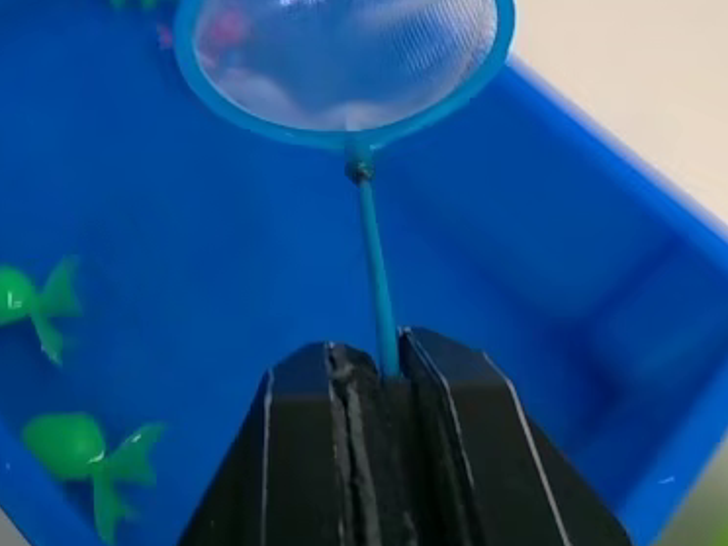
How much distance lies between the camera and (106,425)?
0.687 ft

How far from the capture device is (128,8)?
30.2 cm

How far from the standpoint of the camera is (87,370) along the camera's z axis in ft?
0.71

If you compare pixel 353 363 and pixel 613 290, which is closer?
pixel 353 363

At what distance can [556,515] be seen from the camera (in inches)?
2.46

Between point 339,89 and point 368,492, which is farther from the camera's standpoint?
point 339,89

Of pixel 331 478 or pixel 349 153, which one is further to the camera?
pixel 349 153

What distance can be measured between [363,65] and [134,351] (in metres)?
0.11

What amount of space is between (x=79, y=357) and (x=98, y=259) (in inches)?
1.30

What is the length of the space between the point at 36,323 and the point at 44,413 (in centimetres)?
2.8

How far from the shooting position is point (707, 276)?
0.23 meters

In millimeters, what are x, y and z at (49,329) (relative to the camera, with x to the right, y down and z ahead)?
(-92, 17, 219)

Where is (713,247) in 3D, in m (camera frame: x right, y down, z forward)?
(0.098, -0.007, 0.221)

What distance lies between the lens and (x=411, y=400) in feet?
0.26

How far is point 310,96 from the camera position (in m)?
0.17

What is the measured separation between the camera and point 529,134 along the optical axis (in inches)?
9.38

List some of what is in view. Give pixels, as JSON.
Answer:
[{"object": "small blue net", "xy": [343, 22]}]
